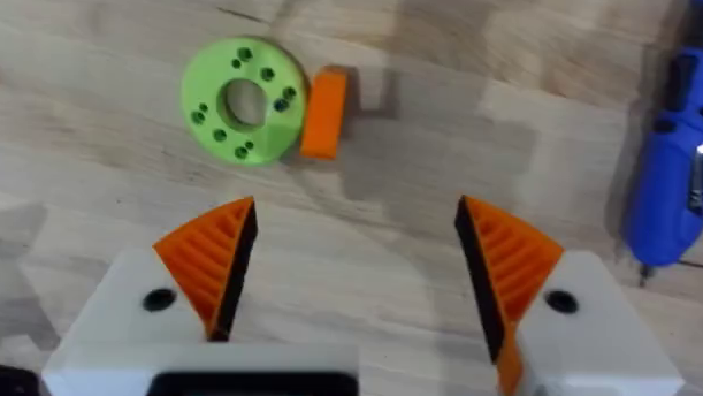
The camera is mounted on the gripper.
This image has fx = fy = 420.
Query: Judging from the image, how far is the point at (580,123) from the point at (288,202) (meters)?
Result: approx. 0.231 meters
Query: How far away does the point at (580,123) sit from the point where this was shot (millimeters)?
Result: approx. 311 millimeters
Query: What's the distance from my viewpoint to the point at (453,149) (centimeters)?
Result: approx. 32.1 centimeters
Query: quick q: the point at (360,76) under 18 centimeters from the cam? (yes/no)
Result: no
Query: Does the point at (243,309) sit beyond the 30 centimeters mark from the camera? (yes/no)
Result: yes
